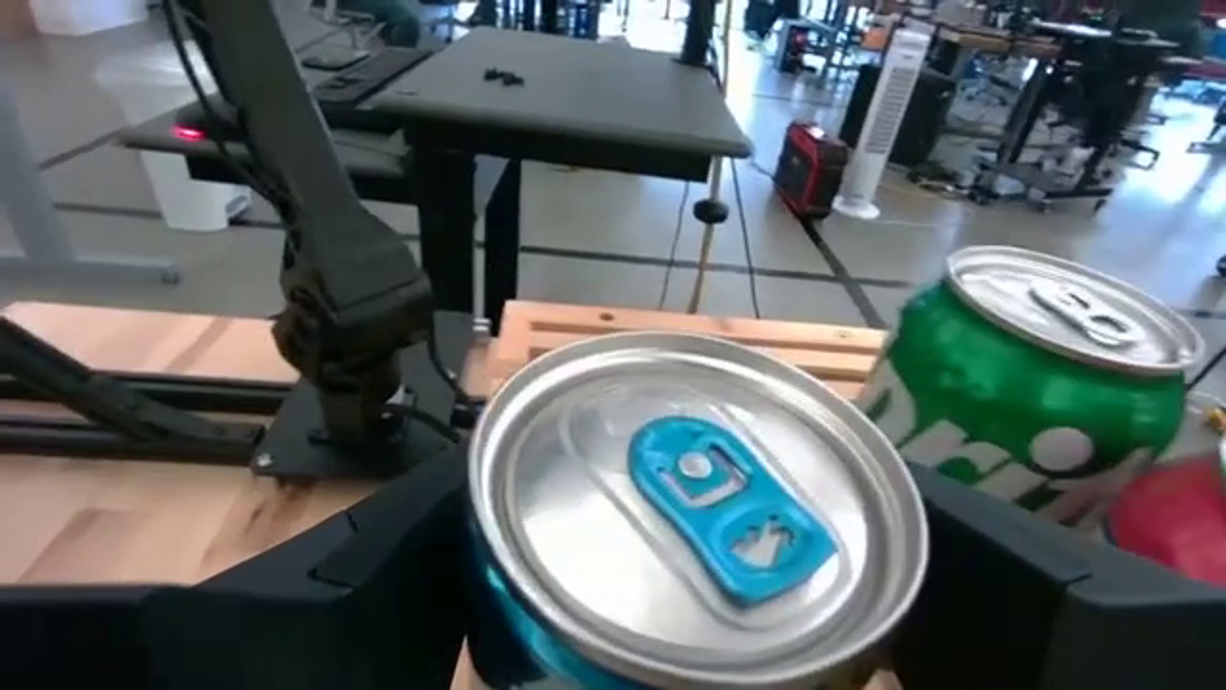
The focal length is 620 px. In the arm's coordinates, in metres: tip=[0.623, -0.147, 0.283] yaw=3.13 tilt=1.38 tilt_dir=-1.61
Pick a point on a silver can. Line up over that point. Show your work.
Silver can: pixel (700, 503)
Spot straight below the gripper: (666, 453)
Offset right in the picture ≈ -0.002 m
Offset up in the picture ≈ -0.030 m
Picture right, in the arm's axes = (cos(yaw), sin(yaw)) = (cos(3.13), sin(3.13)) = (-1.000, 0.012)
Picture up, in the arm's axes = (-sin(yaw), cos(yaw)) = (-0.012, -1.000)
Move = offset right · picture right + offset up · picture up = -0.002 · (-1.000, 0.012) + (-0.030) · (-0.012, -1.000) = (0.002, 0.030) m
Target = tip + move = (0.623, -0.147) + (0.002, 0.030) = (0.625, -0.117) m
Length of the move = √(0.002² + 0.030²) = 0.030 m
Lined up already (within 0.02 m)? 0.030 ≥ 0.02, so no
